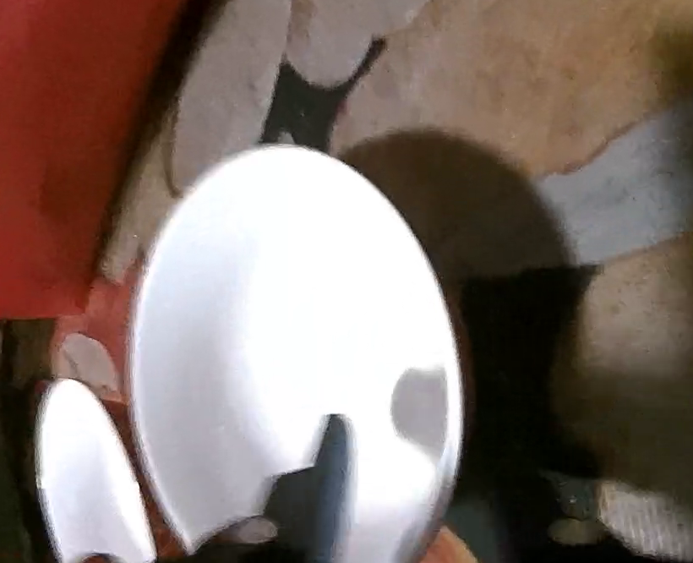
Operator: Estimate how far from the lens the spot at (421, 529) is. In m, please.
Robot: Close to 0.086 m.
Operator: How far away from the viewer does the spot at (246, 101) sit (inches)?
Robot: Roughly 7.9 in from the viewpoint.
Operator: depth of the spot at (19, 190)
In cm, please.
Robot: Estimated at 20.4 cm.
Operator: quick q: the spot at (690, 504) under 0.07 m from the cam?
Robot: nope
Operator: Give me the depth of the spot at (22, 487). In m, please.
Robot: About 0.376 m.
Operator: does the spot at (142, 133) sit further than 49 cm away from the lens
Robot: nope
